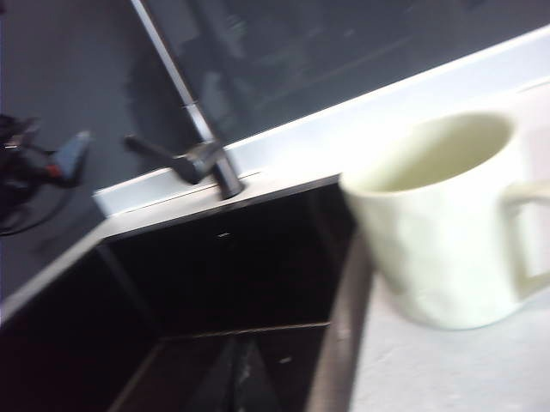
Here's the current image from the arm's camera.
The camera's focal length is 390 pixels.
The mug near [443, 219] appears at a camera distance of 176 mm.
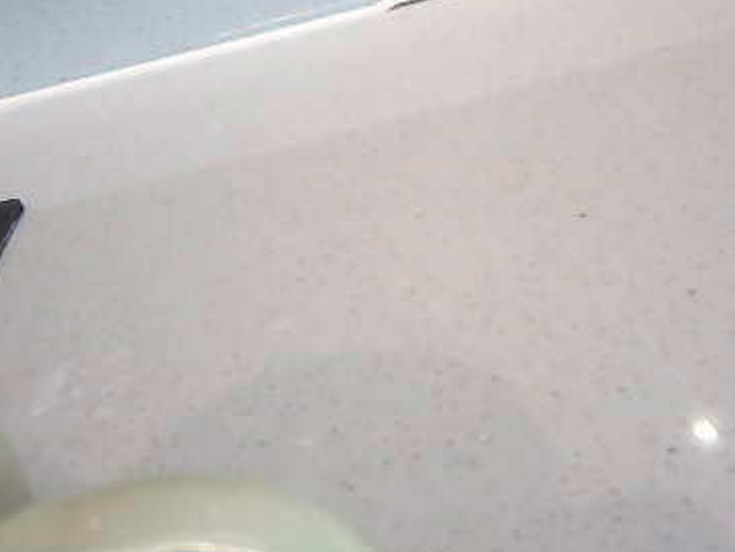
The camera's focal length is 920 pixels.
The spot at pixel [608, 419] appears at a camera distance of 177 mm.
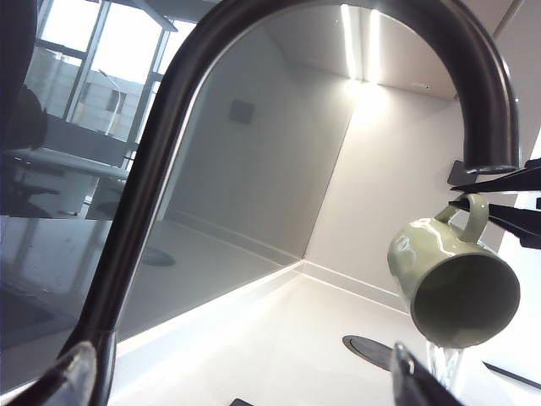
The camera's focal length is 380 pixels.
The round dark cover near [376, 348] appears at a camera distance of 823 mm.
